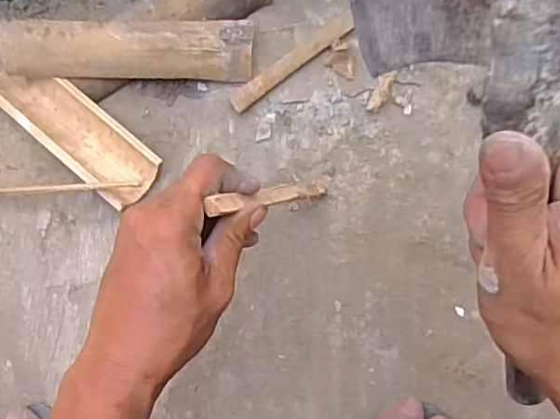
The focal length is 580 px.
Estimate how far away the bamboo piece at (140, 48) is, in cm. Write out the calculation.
Endpoints: (0, 51), (253, 51)
Physical span ≈ 23.5 cm
Span in the image = 253 − 0 = 253 px
Distance from the camera = focal length × physical span / span in the image = 580 × 23.5 / 253 = 53.9 cm
